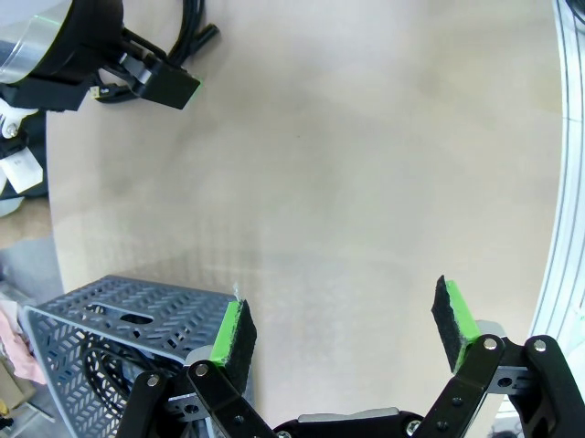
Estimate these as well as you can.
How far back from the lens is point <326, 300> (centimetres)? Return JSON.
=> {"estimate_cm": 31.4}
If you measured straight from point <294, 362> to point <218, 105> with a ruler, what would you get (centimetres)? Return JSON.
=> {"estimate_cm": 27.5}
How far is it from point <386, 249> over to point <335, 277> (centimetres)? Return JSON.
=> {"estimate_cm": 5.5}
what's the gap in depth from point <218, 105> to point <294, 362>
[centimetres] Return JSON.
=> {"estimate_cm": 4.5}
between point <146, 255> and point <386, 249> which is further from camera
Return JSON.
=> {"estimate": "point <146, 255>"}
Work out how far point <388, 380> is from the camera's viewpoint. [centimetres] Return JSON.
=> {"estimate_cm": 32.1}
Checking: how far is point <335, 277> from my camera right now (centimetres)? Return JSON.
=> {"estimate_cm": 30.7}
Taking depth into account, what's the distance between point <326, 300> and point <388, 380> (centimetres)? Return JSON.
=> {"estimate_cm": 11.8}
